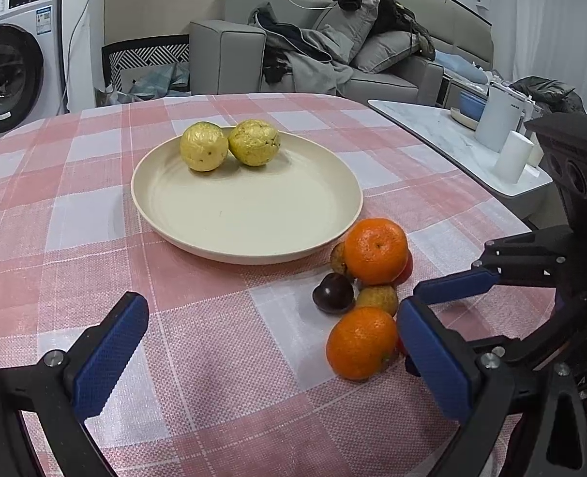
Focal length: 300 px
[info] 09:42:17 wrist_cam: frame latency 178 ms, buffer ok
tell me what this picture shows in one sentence a table with a pink and white checked cloth holds a cream plate with two yellow-green fruits on it and a small pile of oranges and other fruit beside it, with a sofa in the background.
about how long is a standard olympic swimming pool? 50 metres
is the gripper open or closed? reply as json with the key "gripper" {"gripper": "open"}
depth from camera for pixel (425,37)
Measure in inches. 61.0 inches
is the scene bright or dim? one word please bright
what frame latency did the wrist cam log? the wrist cam logged a frame latency of 178 ms.
